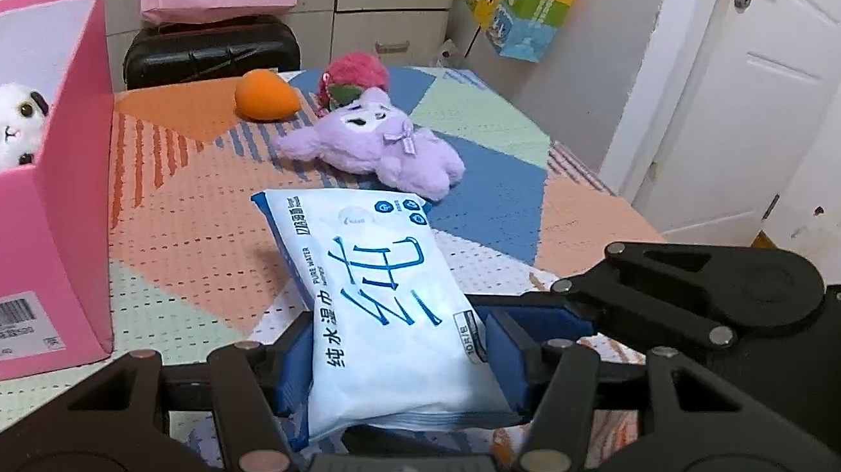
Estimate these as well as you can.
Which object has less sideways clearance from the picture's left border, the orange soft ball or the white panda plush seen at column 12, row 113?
the white panda plush
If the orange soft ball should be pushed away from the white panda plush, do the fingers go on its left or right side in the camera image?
left
